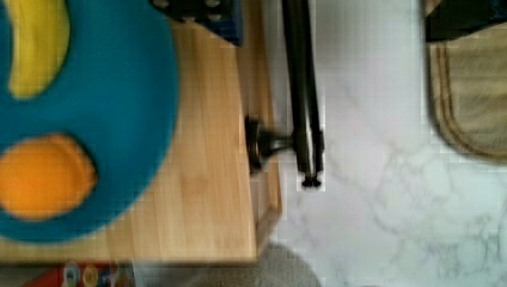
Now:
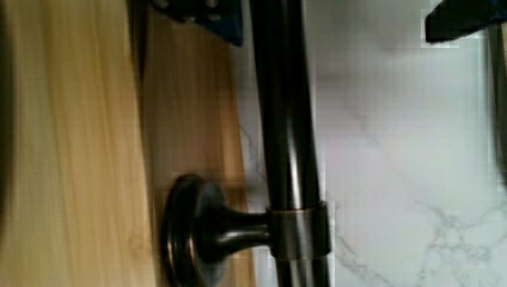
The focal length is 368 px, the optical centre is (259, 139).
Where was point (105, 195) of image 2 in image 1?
[223, 118]
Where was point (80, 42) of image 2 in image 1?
[212, 50]
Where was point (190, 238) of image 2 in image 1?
[256, 144]
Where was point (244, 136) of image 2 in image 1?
[274, 100]
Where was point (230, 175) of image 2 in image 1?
[266, 122]
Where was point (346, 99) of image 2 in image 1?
[338, 77]
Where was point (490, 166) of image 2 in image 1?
[423, 117]
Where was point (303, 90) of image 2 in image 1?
[311, 71]
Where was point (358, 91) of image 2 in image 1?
[345, 72]
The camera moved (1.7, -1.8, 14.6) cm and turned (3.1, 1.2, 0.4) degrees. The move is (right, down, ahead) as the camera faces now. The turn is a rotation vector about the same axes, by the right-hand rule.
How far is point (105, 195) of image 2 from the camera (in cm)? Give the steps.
In image 1: (223, 118)
Lens distortion: small
Without the rotation = (223, 118) rotated by (-3.1, -1.2, -0.4) degrees = (215, 138)
Disparity in x = 215 - 105 = 110 px
Pixels from centre = 215 - 259 = -44 px
Depth = (focal length * move right - pixels from centre * move ahead) / disparity = (368 * 1.7 - (-44) * 14.6) / 110 = (625.6 - (-642.4)) / 110 = 1268 / 110 = 11.5 cm
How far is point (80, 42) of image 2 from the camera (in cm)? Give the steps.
In image 1: (212, 50)
Lens distortion: small
Without the rotation = (212, 50) rotated by (-3.1, -1.2, -0.4) degrees = (204, 71)
Disparity in x = 204 - 80 = 124 px
Pixels from centre = 204 - 259 = -55 px
Depth = (focal length * move right - pixels from centre * move ahead) / disparity = (368 * 1.7 - (-55) * 14.6) / 124 = (625.6 - (-803)) / 124 = 1428.6 / 124 = 11.5 cm
